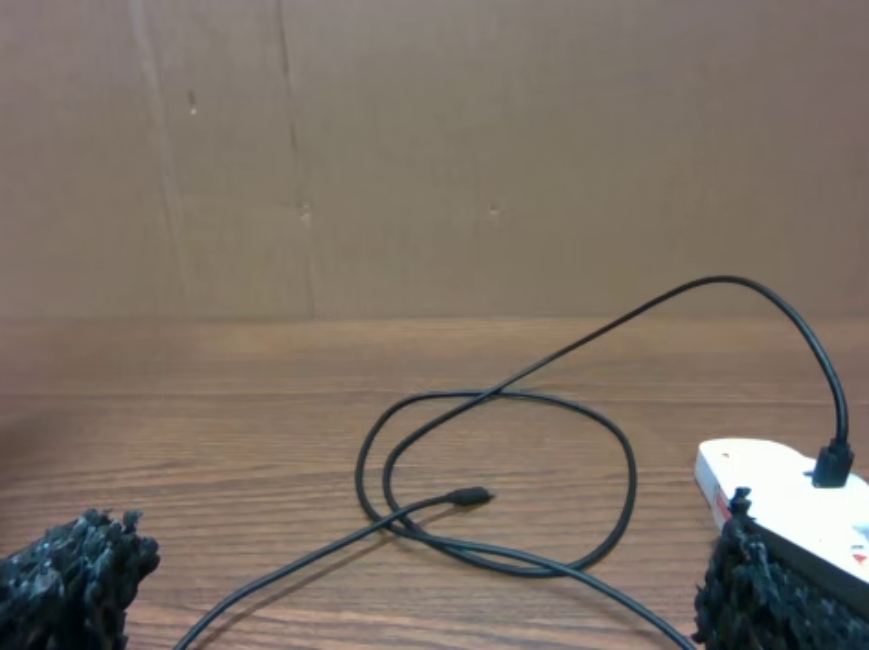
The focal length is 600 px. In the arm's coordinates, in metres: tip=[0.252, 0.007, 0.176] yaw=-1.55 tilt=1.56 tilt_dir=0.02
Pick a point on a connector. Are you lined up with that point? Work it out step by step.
Connector: pixel (833, 465)
Going straight down, the gripper lands: below the image
Gap right in the image ≈ 0.188 m
Gap up in the image ≈ 0.158 m
Image right, in the arm's axes = (cos(yaw), sin(yaw)) = (cos(-1.55), sin(-1.55)) = (0.021, -1.000)
Image up, in the arm's axes = (-sin(yaw), cos(yaw)) = (1.000, 0.021)
Move = gap right × image right + gap up × image up = 0.188 × (0.021, -1.000) + 0.158 × (1.000, 0.021) = (0.162, -0.185) m
Goal = tip + move = (0.252, 0.007) + (0.162, -0.185) = (0.414, -0.178) m
Distance to move = √(0.162² + (-0.185)²) = 0.246 m
Lined up (within 0.02 m)? 0.246 ≥ 0.02, so no
